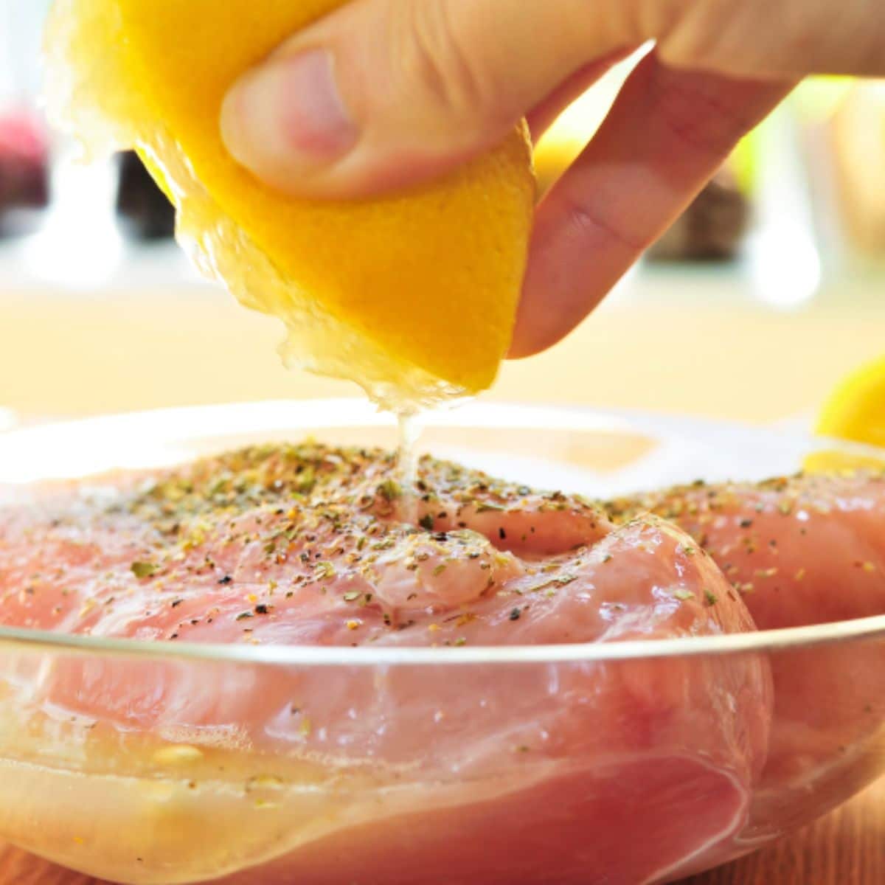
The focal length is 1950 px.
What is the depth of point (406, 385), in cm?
24.9
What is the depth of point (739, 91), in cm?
30.0
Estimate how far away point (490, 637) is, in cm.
22.9
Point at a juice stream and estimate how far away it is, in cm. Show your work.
Pixel: (408, 464)
Edges: (408, 411), (408, 522)
Size in the image = 522 - 411 = 111 px
True size ≈ 1.5 cm
Distance from the camera = focal length × true size / size in the image = 1950 × 1.5 / 111 = 26.4 cm
